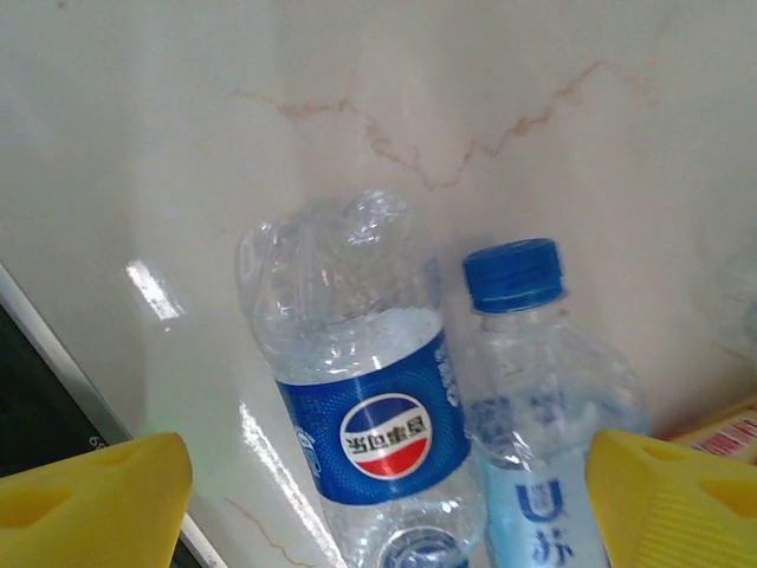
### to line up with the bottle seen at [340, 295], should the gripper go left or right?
Left

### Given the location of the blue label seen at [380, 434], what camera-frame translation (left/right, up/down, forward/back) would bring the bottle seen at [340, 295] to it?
11mm right / 39mm down / 5mm forward

